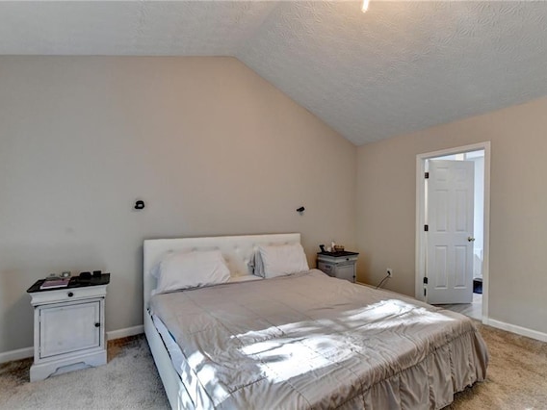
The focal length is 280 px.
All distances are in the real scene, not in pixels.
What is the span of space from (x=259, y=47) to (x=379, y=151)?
2342mm

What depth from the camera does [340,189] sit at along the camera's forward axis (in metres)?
4.53

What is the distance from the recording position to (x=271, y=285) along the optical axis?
2.84 metres

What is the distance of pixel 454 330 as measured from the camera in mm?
1888

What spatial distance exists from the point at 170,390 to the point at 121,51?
2.95 metres

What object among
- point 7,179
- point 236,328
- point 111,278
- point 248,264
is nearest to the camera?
point 236,328

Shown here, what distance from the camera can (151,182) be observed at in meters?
2.95

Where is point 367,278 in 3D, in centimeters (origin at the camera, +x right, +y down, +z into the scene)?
(148, 117, 457)

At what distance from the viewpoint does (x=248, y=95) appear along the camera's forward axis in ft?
11.8

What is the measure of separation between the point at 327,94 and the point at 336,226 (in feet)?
6.42

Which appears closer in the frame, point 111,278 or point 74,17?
point 74,17

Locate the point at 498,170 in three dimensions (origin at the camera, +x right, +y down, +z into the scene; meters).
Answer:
(2.39, -0.36, 3.14)

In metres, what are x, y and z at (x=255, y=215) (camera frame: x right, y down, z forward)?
(-0.24, 0.13, 3.65)

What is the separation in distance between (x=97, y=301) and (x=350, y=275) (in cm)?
309

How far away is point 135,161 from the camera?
2.86 m

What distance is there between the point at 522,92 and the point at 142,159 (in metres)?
3.83

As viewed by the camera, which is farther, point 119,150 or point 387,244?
point 387,244

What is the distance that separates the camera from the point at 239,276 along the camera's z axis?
3.20 meters

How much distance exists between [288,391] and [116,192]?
2.46 meters

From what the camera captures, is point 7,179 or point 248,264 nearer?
point 7,179

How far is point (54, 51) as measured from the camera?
243cm

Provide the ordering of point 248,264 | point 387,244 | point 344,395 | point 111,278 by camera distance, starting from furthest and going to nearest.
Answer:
point 387,244 > point 248,264 > point 111,278 > point 344,395

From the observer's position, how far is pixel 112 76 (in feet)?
8.99
